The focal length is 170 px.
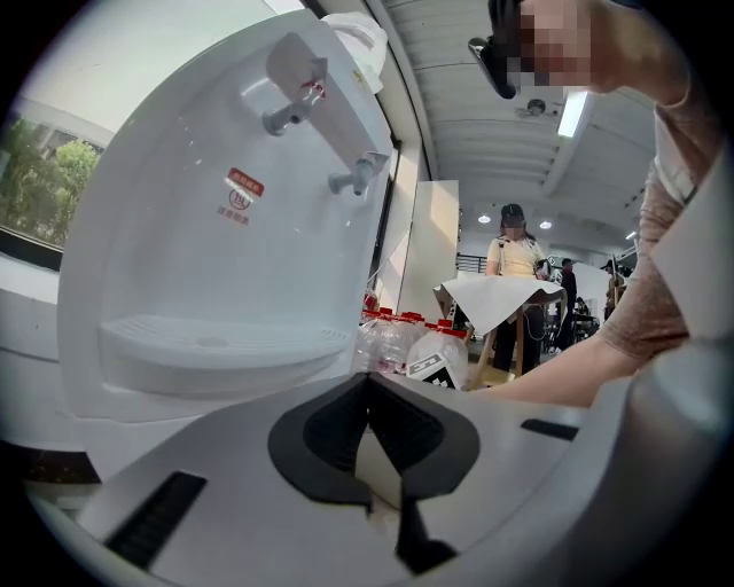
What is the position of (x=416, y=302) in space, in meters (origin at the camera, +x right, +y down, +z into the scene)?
(0.418, 0.080, 1.399)

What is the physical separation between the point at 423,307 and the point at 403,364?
651mm

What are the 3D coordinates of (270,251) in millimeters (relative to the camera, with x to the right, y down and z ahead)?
(-91, -39, 150)

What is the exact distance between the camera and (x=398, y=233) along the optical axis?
5.142 feet

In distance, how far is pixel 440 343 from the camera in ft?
2.072

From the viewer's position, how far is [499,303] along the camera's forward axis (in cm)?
56.2

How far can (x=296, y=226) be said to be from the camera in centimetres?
17.3

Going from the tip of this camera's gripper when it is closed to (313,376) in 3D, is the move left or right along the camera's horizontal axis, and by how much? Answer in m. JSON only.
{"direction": "left", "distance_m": 0.066}

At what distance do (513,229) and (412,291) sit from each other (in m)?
0.934

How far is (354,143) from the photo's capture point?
0.205 m

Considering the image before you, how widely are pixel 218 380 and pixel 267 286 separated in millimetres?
96

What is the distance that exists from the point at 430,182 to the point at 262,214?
73.61 inches

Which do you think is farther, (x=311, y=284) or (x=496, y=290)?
(x=496, y=290)

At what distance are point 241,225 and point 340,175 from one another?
151 millimetres

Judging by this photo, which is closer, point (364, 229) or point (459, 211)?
point (364, 229)

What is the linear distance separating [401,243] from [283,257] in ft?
4.885

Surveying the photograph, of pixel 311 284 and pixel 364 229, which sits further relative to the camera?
pixel 364 229

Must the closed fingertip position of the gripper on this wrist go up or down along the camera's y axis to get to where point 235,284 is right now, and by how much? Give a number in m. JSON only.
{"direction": "up", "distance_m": 0.060}

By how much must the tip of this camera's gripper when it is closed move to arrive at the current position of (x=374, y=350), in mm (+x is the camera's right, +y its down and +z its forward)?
(32, 226, 702)

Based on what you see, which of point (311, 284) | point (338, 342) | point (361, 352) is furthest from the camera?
point (361, 352)

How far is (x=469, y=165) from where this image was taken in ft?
6.909

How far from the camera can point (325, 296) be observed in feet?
0.739

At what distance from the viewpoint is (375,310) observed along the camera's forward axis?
1175 mm

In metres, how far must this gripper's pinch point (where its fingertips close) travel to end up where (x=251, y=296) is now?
0.125

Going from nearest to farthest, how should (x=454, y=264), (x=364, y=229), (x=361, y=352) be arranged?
(x=364, y=229) < (x=361, y=352) < (x=454, y=264)

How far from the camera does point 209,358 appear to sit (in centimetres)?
6.9

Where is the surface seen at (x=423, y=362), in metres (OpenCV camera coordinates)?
(0.091, 0.112, 0.256)
